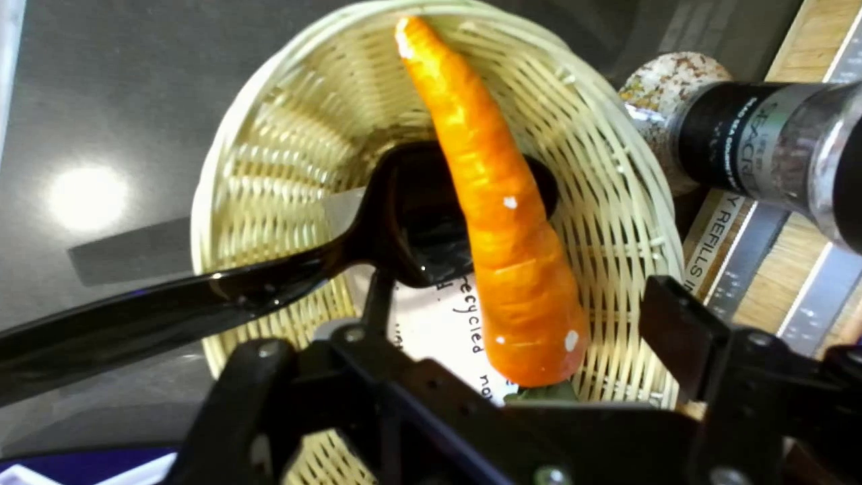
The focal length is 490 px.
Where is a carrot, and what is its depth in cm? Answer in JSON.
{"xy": [534, 325], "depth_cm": 17.4}
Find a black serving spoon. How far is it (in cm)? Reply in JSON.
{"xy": [405, 236], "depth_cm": 18.9}
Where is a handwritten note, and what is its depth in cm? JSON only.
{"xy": [435, 315], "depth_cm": 21.7}
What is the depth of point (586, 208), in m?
0.191
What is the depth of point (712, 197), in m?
0.231
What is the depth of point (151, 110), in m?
0.183
